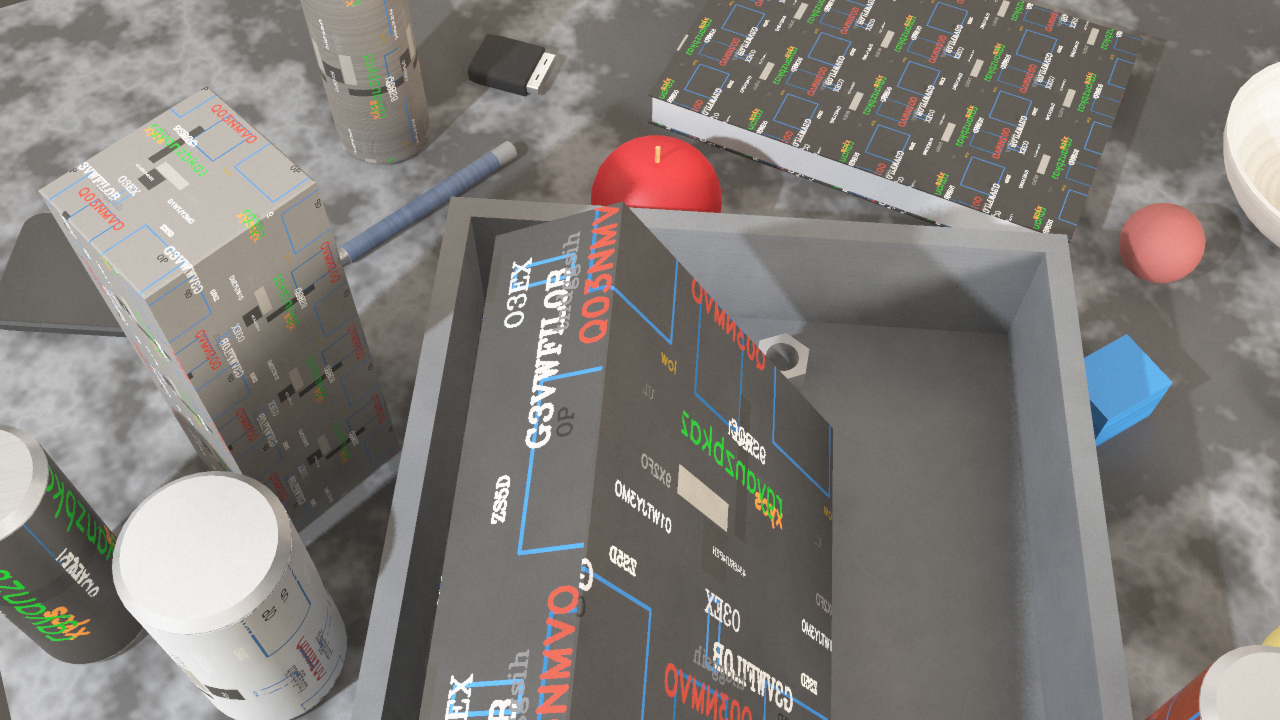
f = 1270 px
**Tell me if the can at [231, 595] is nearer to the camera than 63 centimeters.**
Yes

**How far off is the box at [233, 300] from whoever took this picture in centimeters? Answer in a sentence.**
Along the camera's viewing axis, the box at [233, 300] is 46.6 centimeters out.

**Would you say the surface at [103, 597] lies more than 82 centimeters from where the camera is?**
No

